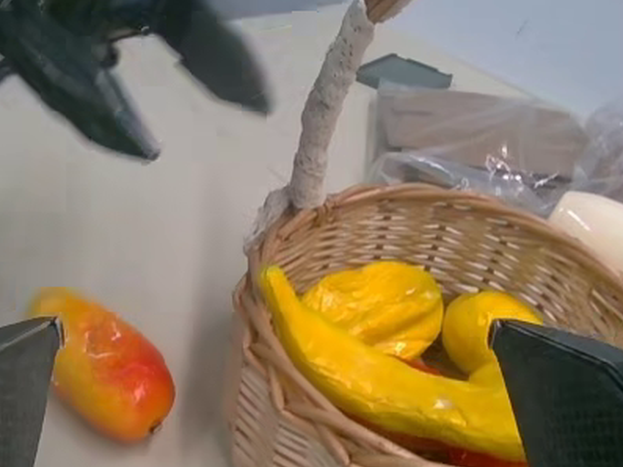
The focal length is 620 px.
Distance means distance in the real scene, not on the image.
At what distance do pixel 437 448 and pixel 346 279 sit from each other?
111mm

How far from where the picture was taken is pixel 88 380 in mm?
283

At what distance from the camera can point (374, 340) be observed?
0.337m

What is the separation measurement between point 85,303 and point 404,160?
1.021 ft

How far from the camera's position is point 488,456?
0.255 meters

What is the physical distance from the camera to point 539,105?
0.665m

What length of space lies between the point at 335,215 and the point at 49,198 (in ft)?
0.821

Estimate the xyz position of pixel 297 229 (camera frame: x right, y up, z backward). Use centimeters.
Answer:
(-0.8, 0.2, -31.8)

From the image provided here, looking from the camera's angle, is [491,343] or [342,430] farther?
[342,430]

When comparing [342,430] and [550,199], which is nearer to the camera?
[342,430]

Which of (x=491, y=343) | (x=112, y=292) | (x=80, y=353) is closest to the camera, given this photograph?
(x=491, y=343)

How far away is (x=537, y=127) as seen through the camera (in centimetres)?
62.1

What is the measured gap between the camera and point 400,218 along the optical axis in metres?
0.361

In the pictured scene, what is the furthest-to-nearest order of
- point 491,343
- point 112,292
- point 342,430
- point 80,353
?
1. point 112,292
2. point 80,353
3. point 342,430
4. point 491,343

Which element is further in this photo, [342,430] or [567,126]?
[567,126]

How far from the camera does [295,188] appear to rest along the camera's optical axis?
314mm

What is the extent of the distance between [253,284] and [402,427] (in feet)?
0.289

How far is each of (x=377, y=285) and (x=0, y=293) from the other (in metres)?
0.235

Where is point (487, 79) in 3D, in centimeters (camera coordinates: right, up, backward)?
(20.7, 18.3, -79.0)

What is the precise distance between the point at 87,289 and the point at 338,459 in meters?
0.233

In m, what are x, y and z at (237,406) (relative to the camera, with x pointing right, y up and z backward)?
(-0.034, -0.079, -0.279)

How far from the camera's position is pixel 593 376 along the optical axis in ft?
0.254

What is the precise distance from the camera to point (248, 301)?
0.889ft
